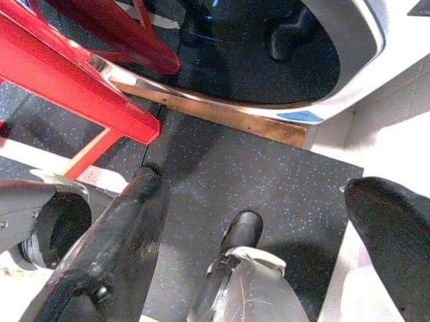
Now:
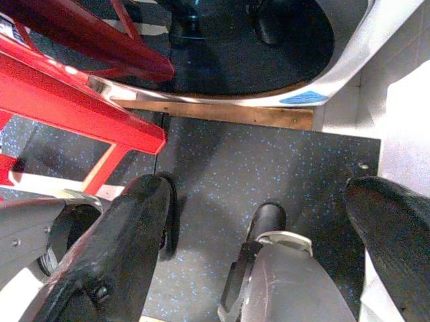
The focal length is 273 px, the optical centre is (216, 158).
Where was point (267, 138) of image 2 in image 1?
[258, 148]
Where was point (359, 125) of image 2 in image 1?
[347, 151]
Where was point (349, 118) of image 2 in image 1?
[338, 142]
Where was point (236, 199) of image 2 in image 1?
[218, 201]
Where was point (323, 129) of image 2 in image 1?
[312, 149]
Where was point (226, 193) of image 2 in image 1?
[209, 194]
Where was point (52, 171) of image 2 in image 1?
[38, 142]
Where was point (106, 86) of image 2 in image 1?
[107, 65]
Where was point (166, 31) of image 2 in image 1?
[178, 27]
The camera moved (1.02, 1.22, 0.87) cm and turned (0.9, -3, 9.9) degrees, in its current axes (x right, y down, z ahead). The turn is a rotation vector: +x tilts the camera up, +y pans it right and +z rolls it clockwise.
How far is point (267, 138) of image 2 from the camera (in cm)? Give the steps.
In image 1: (258, 148)
Lens distortion: small
With the camera's turn undone = (258, 148) rotated by (-0.9, 3, -9.9) degrees = (271, 144)
Parallax in y = 144 - 138 = 6 px, too small to triangulate
Depth ≈ 61.1 cm
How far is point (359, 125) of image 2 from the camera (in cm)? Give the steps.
In image 1: (347, 151)
Lens distortion: small
With the camera's turn undone = (347, 151) rotated by (-0.9, 3, -9.9) degrees = (362, 131)
Parallax in y = 131 - 125 = 6 px, too small to triangulate
Depth ≈ 71.0 cm
